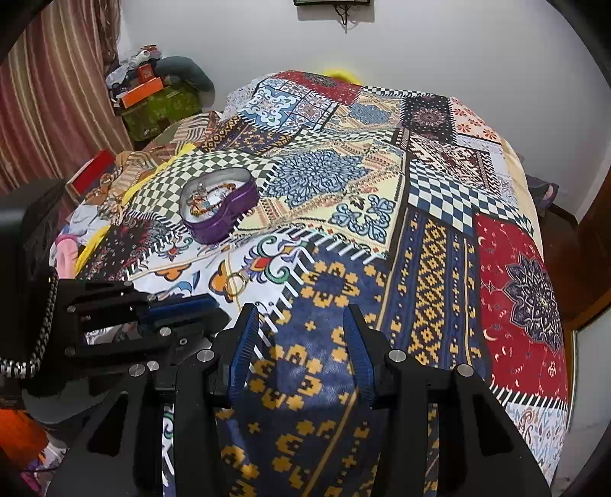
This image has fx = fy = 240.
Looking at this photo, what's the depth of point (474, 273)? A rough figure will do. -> Around 171 millimetres
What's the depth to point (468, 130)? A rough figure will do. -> Around 407 millimetres
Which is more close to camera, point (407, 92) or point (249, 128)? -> Point (249, 128)
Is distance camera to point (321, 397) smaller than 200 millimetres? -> Yes
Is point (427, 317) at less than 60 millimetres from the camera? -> No
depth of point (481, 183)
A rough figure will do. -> Around 327 millimetres
